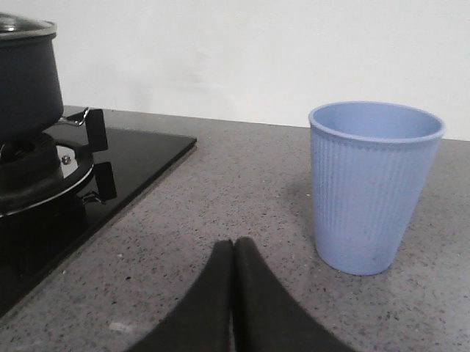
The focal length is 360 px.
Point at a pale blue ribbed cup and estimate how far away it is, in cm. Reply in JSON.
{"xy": [374, 149], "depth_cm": 20.2}
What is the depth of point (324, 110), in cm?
26.1
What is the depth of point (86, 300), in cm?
23.8
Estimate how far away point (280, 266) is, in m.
0.264
